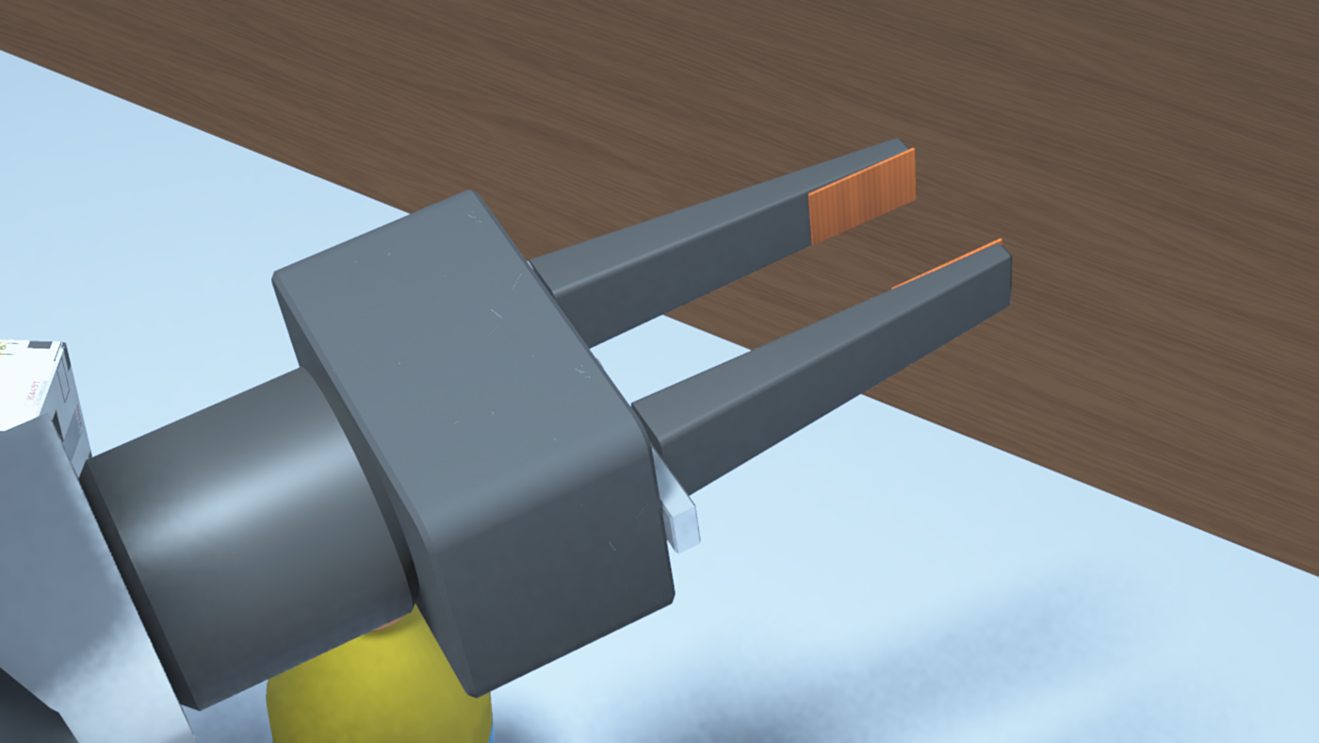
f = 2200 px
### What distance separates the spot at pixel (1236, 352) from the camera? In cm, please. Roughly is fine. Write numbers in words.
one hundred ninety-one centimetres

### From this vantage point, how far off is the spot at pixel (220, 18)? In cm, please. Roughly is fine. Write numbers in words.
two hundred twenty-eight centimetres

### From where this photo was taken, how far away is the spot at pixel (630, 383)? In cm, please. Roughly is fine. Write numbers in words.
ninety-six centimetres

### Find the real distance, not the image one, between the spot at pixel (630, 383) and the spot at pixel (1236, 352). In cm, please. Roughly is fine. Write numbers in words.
one hundred eight centimetres

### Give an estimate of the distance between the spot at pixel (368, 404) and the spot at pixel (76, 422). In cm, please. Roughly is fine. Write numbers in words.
thirty-four centimetres

